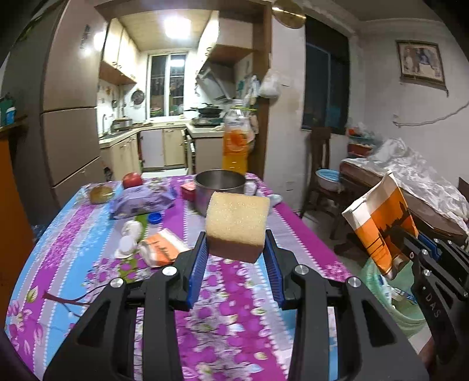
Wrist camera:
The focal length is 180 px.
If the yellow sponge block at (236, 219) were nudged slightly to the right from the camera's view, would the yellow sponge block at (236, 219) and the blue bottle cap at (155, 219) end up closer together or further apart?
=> Further apart.
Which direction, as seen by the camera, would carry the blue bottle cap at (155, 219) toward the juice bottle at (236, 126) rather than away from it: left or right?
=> Right.
